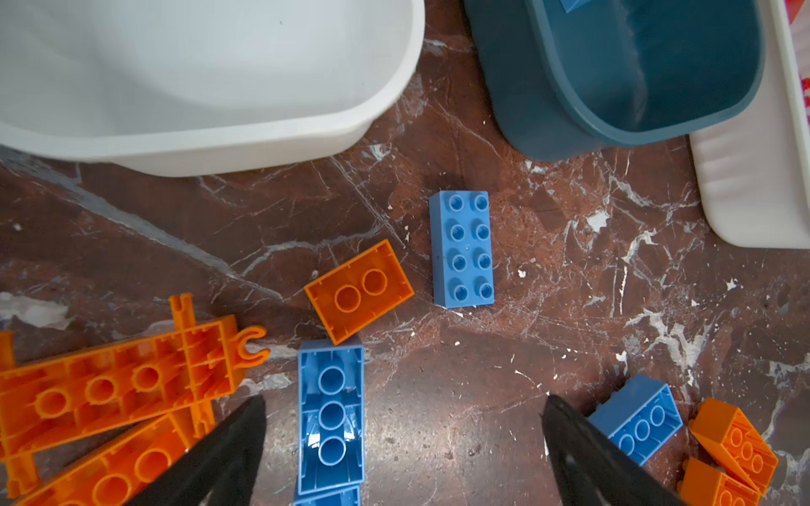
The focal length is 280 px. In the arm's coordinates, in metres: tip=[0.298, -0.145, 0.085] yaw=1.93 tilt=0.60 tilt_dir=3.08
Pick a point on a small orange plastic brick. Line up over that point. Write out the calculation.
Small orange plastic brick: pixel (367, 287)
Going straight down, the gripper lands at: (366, 354)
Offset right in the image ≈ -0.003 m
Offset up in the image ≈ 0.037 m
Image right, in the arm's axes = (cos(yaw), sin(yaw)) = (cos(1.93), sin(1.93)) = (-0.352, 0.936)
Image up, in the arm's axes = (-sin(yaw), cos(yaw)) = (-0.936, -0.352)
Move = offset right × image right + offset up × image up = -0.003 × (-0.352, 0.936) + 0.037 × (-0.936, -0.352) = (-0.034, -0.016) m
New position = tip + move = (0.298, -0.145) + (-0.034, -0.016) = (0.264, -0.161) m
Length of the move = √((-0.034)² + (-0.016)²) = 0.038 m
Lined up before moving (within 0.02 m)? 0.038 ≥ 0.02, so no
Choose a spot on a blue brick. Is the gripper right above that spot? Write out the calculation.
Blue brick: pixel (460, 209)
Going straight down, the gripper lands at: (366, 354)
Offset right in the image ≈ 0.049 m
Offset up in the image ≈ 0.078 m
Image right, in the arm's axes = (cos(yaw), sin(yaw)) = (cos(1.93), sin(1.93)) = (-0.352, 0.936)
Image up, in the arm's axes = (-sin(yaw), cos(yaw)) = (-0.936, -0.352)
Move = offset right × image right + offset up × image up = 0.049 × (-0.352, 0.936) + 0.078 × (-0.936, -0.352) = (-0.090, 0.018) m
New position = tip + move = (0.298, -0.145) + (-0.090, 0.018) = (0.208, -0.127) m
Length of the move = √((-0.090)² + 0.018²) = 0.092 m
Lined up (within 0.02 m)? 0.092 ≥ 0.02, so no
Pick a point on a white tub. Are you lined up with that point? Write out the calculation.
White tub: pixel (161, 87)
Going straight down, the gripper lands at: (366, 354)
Offset right in the image ≈ -0.106 m
Offset up in the image ≈ 0.134 m
Image right, in the arm's axes = (cos(yaw), sin(yaw)) = (cos(1.93), sin(1.93)) = (-0.352, 0.936)
Image up, in the arm's axes = (-sin(yaw), cos(yaw)) = (-0.936, -0.352)
Move = offset right × image right + offset up × image up = -0.106 × (-0.352, 0.936) + 0.134 × (-0.936, -0.352) = (-0.088, -0.146) m
New position = tip + move = (0.298, -0.145) + (-0.088, -0.146) = (0.210, -0.291) m
Length of the move = √((-0.088)² + (-0.146)²) = 0.170 m
Lined up (within 0.02 m)? 0.170 ≥ 0.02, so no
